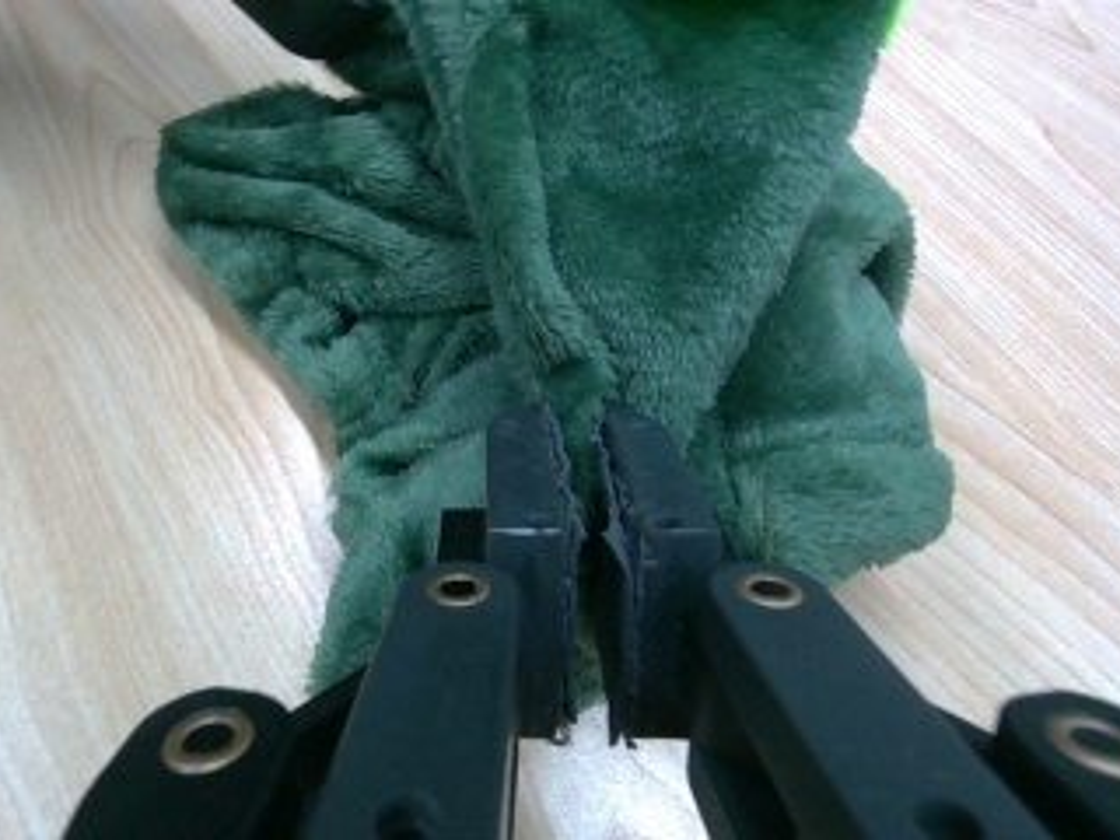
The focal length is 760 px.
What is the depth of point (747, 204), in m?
0.101
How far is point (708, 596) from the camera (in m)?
0.069
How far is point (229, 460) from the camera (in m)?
0.156
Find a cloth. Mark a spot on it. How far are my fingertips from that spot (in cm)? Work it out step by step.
Where the fingertips would meet: pixel (566, 463), depth ≈ 11.2 cm
Cloth: pixel (582, 222), depth ≈ 11.0 cm
Forward = object depth − fingertip depth = 11.0 − 11.2 = -0.2 cm
Right of the fingertips ≈ 0.2 cm
Down from the fingertips ≈ -3.5 cm
Straight-line distance = √(forward² + right² + down²) = √((-0.2)² + 0.2² + (-3.5)²) = 3.5 cm
